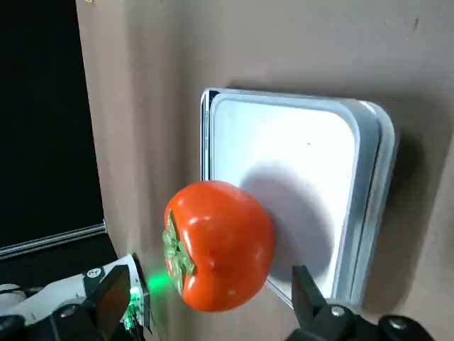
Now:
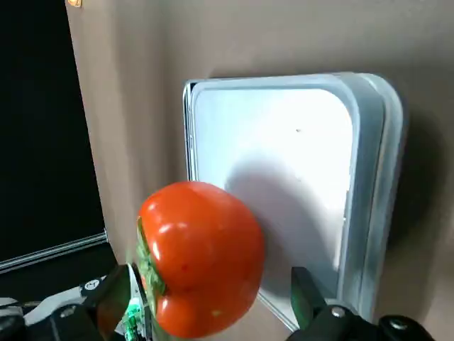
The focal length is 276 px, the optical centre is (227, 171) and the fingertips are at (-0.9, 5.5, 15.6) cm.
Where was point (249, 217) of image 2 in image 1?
[263, 214]
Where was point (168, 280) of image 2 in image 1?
[196, 263]
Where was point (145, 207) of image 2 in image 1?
[175, 201]
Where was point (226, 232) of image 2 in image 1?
[245, 225]
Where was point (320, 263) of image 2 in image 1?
[321, 253]
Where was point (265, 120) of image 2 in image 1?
[279, 132]
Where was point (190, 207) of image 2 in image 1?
[215, 203]
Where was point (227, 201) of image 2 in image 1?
[245, 199]
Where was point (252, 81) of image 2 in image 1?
[270, 97]
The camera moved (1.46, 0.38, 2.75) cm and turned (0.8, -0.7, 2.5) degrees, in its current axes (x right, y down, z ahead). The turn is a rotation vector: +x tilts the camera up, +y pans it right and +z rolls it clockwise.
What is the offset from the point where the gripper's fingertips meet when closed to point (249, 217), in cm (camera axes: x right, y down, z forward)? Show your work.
Same point in image 1: (263, 214)
Lens distortion: small
With the camera's turn undone = (263, 214) rotated by (-0.8, 0.7, -2.5) degrees = (268, 216)
Disparity in x = 268 − 249 = 19 px
Pixels from centre = 268 − 227 = 41 px
Depth = (focal length × move right − pixels from centre × move ahead) ÷ disparity = (276 × 1.46 − 41 × 2.75) ÷ 19 = (402.96 − 112.75) ÷ 19 = 290.21 ÷ 19 = 15.3 cm
Right of the camera = (x − centre x) × depth ÷ focal length = (249 − 227) × 15.3 ÷ 276 = 1.2 cm
Down from the camera = (y − centre y) × depth ÷ focal length = (217 − 171) × 15.3 ÷ 276 = 2.6 cm
From the fingertips = (right, down, depth) − fingertips = (1.2, 2.6, 15.3) − (-0.9, 5.5, 15.6) = (2.1, -2.9, -0.3) cm
Between the fingers? no
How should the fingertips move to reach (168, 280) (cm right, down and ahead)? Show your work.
Same point in image 1: (196, 263)
Lens distortion: small
With the camera's turn undone = (196, 263) rotated by (-0.8, 0.7, -2.5) degrees = (203, 268)
Disparity in x = 203 − 168 = 35 px
Pixels from centre = 203 − 227 = -24 px
Depth = (focal length × move right − pixels from centre × move ahead) ÷ disparity = (276 × 1.46 − (-24) × 2.75) ÷ 35 = (402.96 − (-66)) ÷ 35 = 468.96 ÷ 35 = 13.4 cm
Right of the camera = (x − centre x) × depth ÷ focal length = (168 − 227) × 13.4 ÷ 276 = -2.9 cm
Down from the camera = (y − centre y) × depth ÷ focal length = (280 − 171) × 13.4 ÷ 276 = 5.3 cm
From the fingertips = (right, down, depth) − fingertips = (-2.9, 5.3, 13.4) − (-0.9, 5.5, 15.6) = (-2.0, -0.2, -2.2) cm
Between the fingers? maybe
